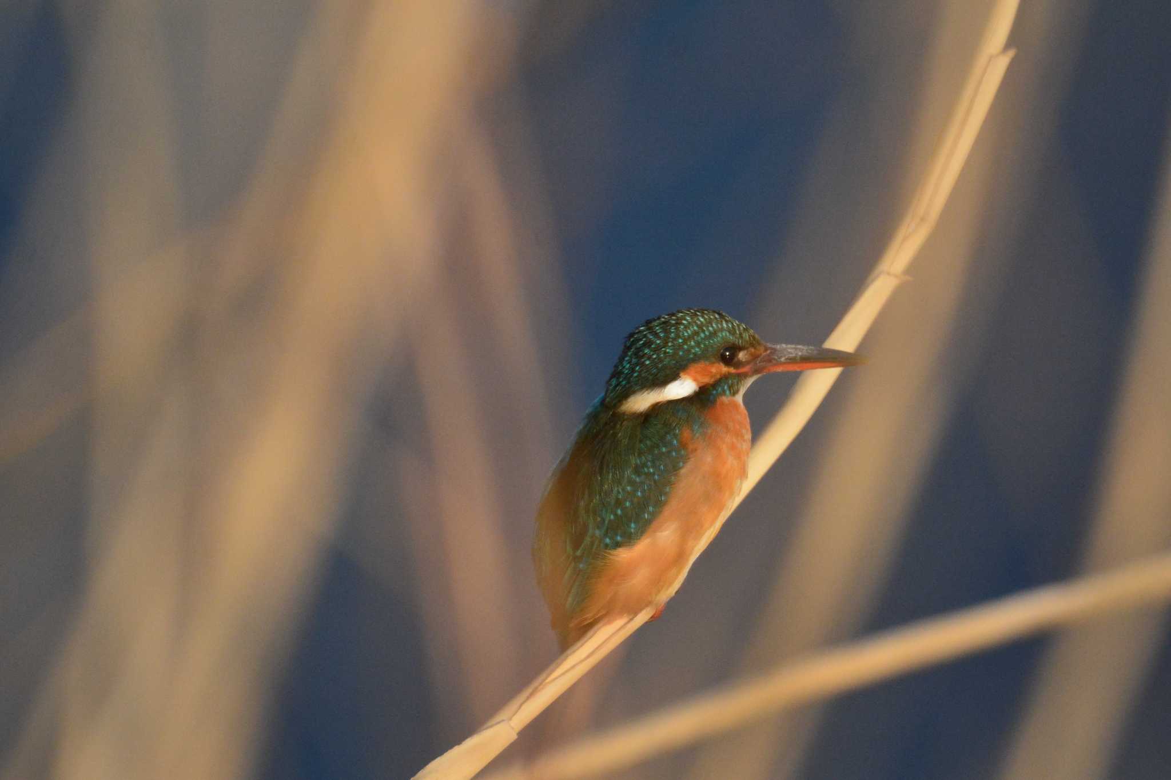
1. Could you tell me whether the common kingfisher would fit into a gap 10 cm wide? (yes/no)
yes
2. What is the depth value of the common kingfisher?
49.1 cm
